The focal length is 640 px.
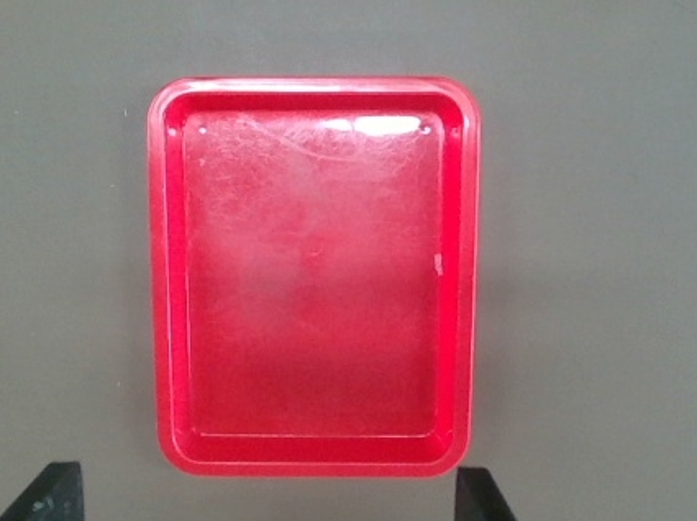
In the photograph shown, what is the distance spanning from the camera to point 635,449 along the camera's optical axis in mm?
584

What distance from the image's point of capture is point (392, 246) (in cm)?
54.9

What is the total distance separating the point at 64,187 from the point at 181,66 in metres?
0.145

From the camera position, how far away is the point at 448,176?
537mm

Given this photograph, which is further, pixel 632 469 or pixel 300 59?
pixel 632 469

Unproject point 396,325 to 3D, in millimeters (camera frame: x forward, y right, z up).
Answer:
(559, 41, -56)

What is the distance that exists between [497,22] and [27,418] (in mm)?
538

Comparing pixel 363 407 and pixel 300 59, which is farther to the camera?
pixel 363 407

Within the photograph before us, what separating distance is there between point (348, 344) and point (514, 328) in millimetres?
145

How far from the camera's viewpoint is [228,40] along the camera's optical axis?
0.519 metres

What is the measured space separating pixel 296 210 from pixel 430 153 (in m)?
0.123

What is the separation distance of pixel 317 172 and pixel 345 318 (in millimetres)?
129

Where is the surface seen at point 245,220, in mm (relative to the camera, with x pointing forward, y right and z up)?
(541, -89, 35)

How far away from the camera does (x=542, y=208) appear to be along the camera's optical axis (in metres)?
0.548

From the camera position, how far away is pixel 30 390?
558 millimetres

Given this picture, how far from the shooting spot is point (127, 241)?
541 millimetres

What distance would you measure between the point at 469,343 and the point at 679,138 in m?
0.247

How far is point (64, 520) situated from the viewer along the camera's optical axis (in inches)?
5.45

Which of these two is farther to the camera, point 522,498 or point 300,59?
point 522,498

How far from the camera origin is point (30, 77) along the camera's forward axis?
51.8cm

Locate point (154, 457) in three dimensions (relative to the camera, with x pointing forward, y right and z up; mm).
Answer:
(571, -176, -180)
